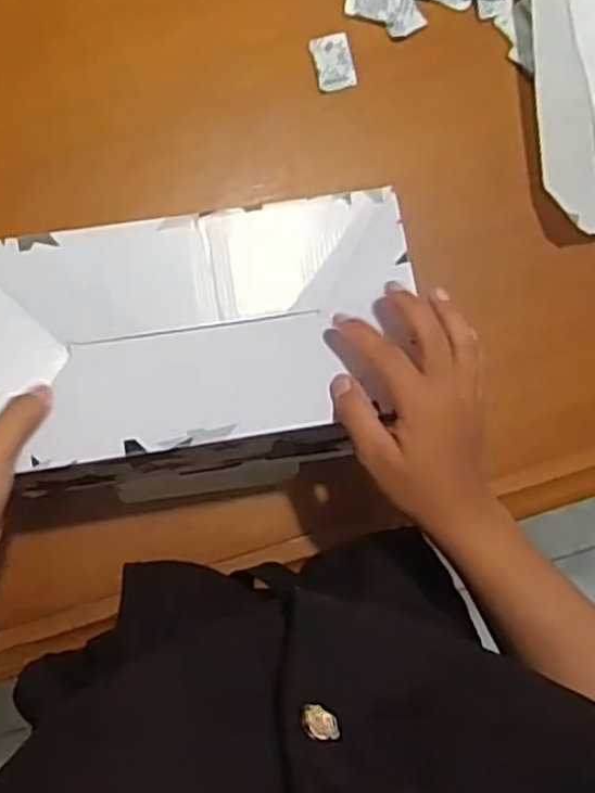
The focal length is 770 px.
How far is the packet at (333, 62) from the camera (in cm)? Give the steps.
Edge pixels: (326, 35), (340, 91)
Actual size ≈ 4.5 cm
Apparent size = √((340 - 326)² + (91 - 35)²) = 58 px
Distance from the camera = focal length · actual size / apparent size = 770 · 4.5 / 58 = 59.7 cm
